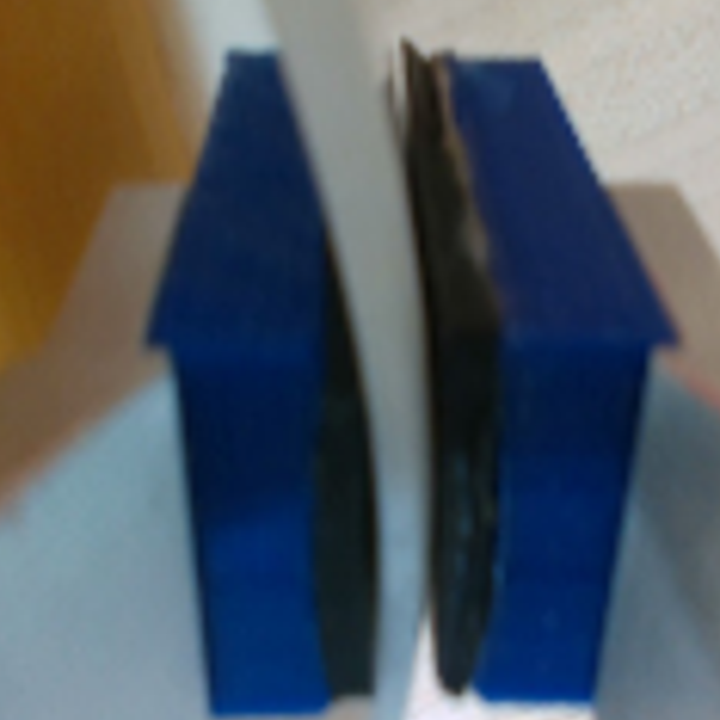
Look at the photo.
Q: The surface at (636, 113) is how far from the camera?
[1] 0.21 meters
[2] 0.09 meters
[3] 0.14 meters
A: [3]
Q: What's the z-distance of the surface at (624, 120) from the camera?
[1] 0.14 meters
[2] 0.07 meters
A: [1]
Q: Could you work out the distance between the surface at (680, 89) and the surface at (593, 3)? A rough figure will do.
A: 0.02 meters
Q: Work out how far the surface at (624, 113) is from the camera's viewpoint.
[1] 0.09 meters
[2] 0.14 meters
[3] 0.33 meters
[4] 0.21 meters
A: [2]
